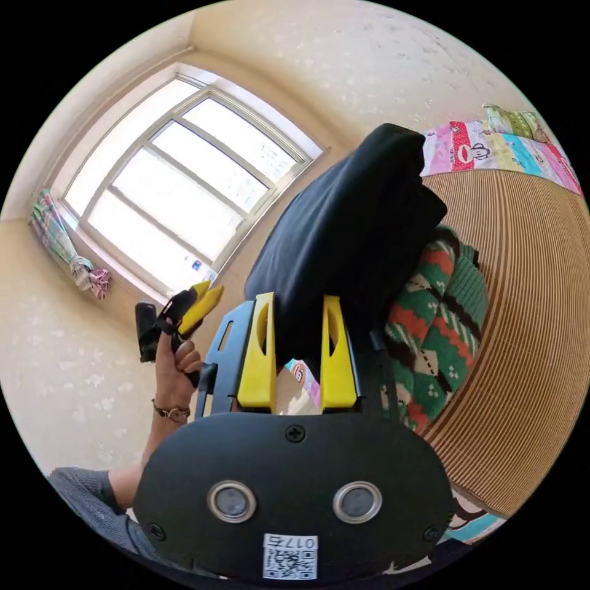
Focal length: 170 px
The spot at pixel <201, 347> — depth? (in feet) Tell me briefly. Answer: Maybe 4.3 feet.
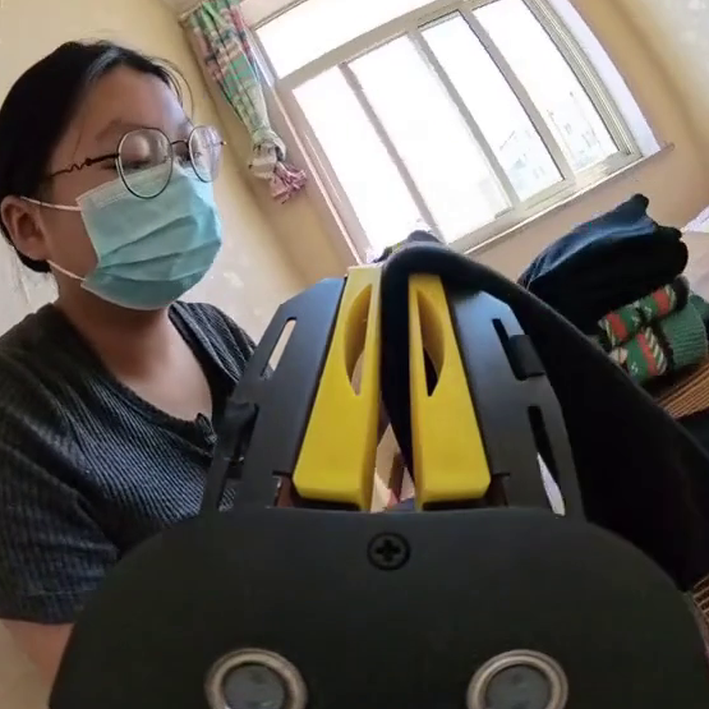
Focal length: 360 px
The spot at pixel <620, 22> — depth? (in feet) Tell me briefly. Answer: Maybe 3.5 feet.
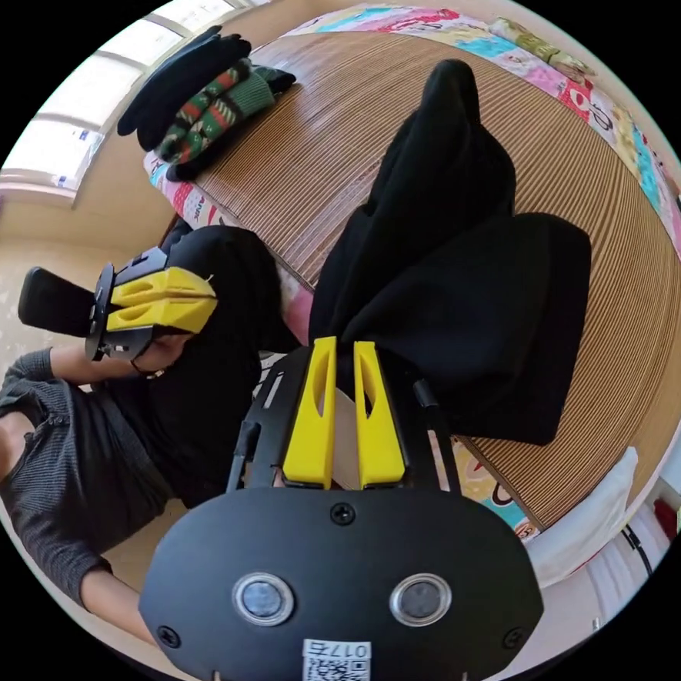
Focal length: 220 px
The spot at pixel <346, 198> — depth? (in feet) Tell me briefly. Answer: Maybe 0.9 feet.
